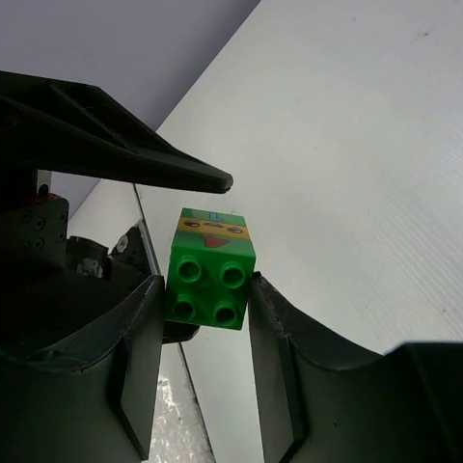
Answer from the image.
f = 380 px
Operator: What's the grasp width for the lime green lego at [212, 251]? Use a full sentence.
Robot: The real width of the lime green lego at [212, 251] is roughly 3 cm.
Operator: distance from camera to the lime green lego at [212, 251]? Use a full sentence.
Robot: Looking through the camera, the lime green lego at [212, 251] is about 14 cm away.
